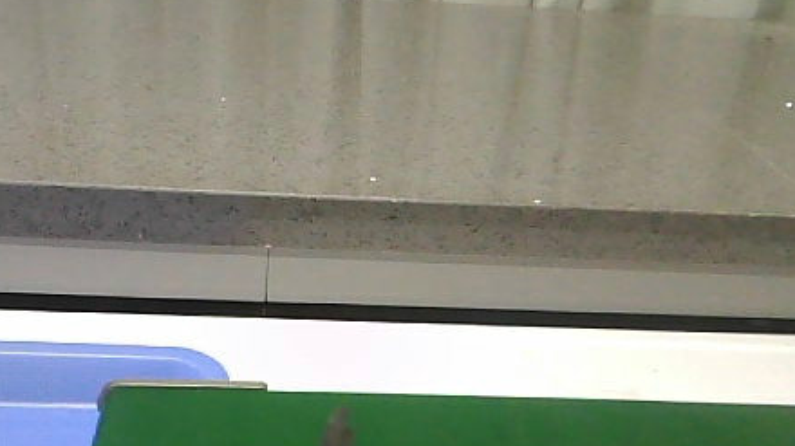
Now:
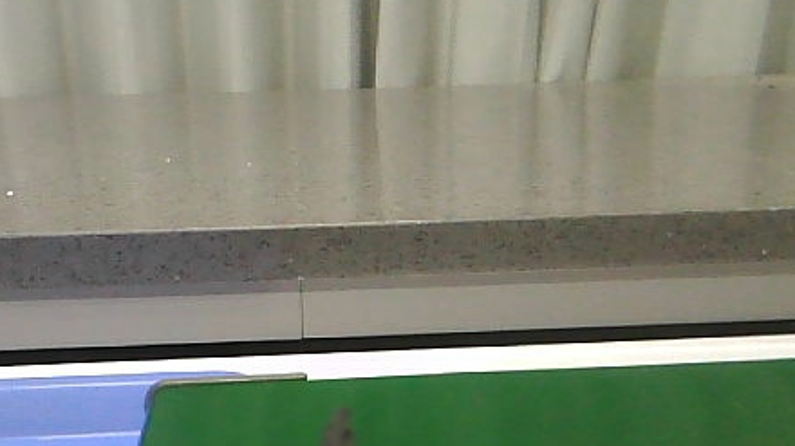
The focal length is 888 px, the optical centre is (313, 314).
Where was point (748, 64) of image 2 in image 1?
[749, 4]
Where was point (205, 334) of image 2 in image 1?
[166, 291]
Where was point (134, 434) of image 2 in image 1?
[88, 406]
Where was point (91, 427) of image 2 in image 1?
[43, 396]
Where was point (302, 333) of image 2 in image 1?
[264, 296]
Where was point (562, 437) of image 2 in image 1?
out of view
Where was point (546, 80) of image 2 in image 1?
[541, 6]
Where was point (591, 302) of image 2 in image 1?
[558, 289]
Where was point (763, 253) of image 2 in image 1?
[734, 256]
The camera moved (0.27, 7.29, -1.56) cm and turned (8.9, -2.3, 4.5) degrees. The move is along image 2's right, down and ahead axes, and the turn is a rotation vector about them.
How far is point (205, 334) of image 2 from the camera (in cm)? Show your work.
In image 1: (166, 291)
Lens distortion: small
With the camera's turn undone = (166, 291) rotated by (-8.9, 2.3, -4.5) degrees = (205, 439)
Parallax in y = 439 - 334 = 105 px
Pixels from centre = 439 - 314 = 125 px
Depth = (focal length * move down - pixels from centre * move ahead) / parallax = (888 * 7.29 - 125 * (-1.56)) / 105 = (6473.52 - (-195)) / 105 = 6668.52 / 105 = 63.5 cm
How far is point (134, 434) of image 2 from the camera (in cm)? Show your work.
In image 1: (88, 406)
Lens distortion: small
With the camera's turn undone = (88, 406) rotated by (-8.9, 2.3, -4.5) degrees = (133, 564)
Parallax in y = 564 - 434 = 130 px
Pixels from centre = 564 - 314 = 250 px
Depth = (focal length * move down - pixels from centre * move ahead) / parallax = (888 * 7.29 - 250 * (-1.56)) / 130 = (6473.52 - (-390)) / 130 = 6863.52 / 130 = 52.8 cm
